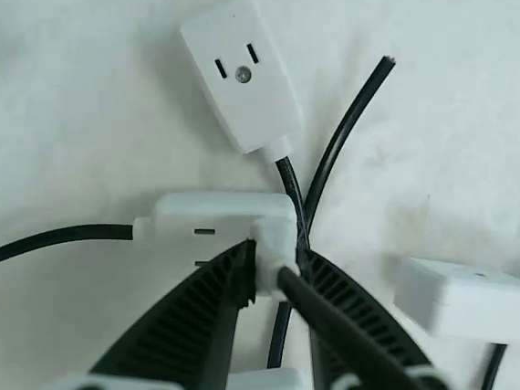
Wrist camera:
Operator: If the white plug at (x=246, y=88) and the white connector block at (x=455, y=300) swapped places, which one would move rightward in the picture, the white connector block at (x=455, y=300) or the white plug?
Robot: The white plug.
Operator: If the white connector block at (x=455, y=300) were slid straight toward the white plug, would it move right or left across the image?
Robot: Left.
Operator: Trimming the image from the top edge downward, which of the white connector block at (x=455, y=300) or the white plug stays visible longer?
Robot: The white connector block.
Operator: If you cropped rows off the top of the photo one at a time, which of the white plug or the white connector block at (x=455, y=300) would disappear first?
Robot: The white plug.
